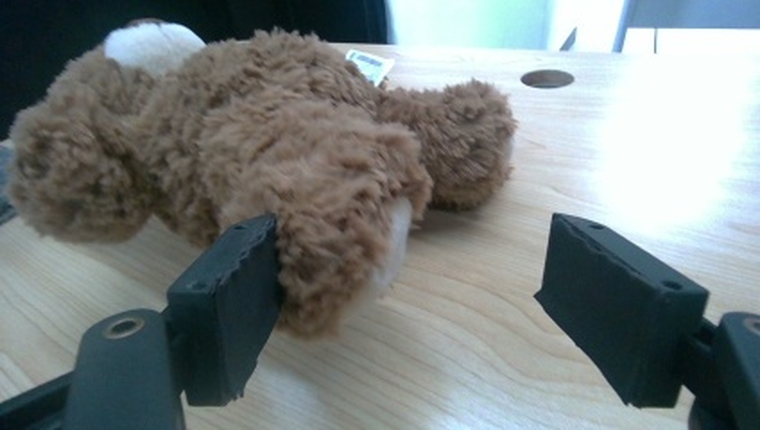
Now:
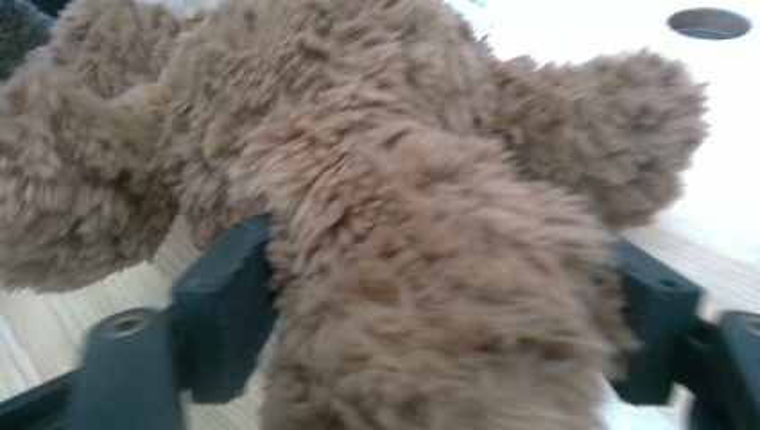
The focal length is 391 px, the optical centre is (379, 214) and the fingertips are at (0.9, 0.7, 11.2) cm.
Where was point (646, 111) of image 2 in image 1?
[467, 111]
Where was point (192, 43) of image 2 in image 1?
[172, 80]
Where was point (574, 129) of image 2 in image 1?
[426, 124]
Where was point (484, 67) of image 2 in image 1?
[364, 88]
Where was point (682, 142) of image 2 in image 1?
[494, 129]
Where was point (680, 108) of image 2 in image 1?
[490, 109]
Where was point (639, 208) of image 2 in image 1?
[479, 175]
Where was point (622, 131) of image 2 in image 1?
[456, 124]
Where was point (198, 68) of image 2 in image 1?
[177, 94]
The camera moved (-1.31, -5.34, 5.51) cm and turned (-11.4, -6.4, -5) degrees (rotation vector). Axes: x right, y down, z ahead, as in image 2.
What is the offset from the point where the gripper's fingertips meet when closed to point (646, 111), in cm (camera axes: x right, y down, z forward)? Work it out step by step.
Match in image 1: (467, 111)
Lens distortion: small
Without the rotation = (467, 111) rotated by (11.4, 6.4, 5) degrees = (537, 28)
Shift in x = 537 − 646 = -109 px
Pixels from centre = 537 − 379 = 158 px
Depth = (focal length × move right − pixels from centre × move ahead) ÷ shift = (391 × (-1.31) − 158 × 5.51) ÷ (-109) = (-512.21 − 870.58) ÷ (-109) = -1382.79 ÷ (-109) = 12.7 cm
Right of the camera = (x − centre x) × depth ÷ focal length = (646 − 379) × 12.7 ÷ 391 = 8.7 cm
Down from the camera = (y − centre y) × depth ÷ focal length = (111 − 214) × 12.7 ÷ 391 = -3.3 cm
Offset = (right, down, depth) − fingertips = (8.7, -3.3, 12.7) − (0.9, 0.7, 11.2) = (7.8, -4.0, 1.5) cm
Would closing now pinch that exact spot? no
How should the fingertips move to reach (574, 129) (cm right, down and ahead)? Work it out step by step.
Match in image 1: (426, 124)
Lens distortion: small
Without the rotation = (426, 124) rotated by (11.4, 6.4, 5) degrees = (488, 41)
Shift in y = 41 − 129 = -88 px
Pixels from centre = 41 − 214 = -173 px
Depth = (focal length × move down − pixels from centre × move ahead) ÷ shift = (391 × (-5.34) − (-173) × 5.51) ÷ (-88) = (-2087.94 − (-953.23)) ÷ (-88) = -1134.71 ÷ (-88) = 12.9 cm
Right of the camera = (x − centre x) × depth ÷ focal length = (574 − 379) × 12.9 ÷ 391 = 6.4 cm
Down from the camera = (y − centre y) × depth ÷ focal length = (129 − 214) × 12.9 ÷ 391 = -2.8 cm
Offset = (right, down, depth) − fingertips = (6.4, -2.8, 12.9) − (0.9, 0.7, 11.2) = (5.5, -3.5, 1.7) cm
Would closing now pinch that exact spot? no
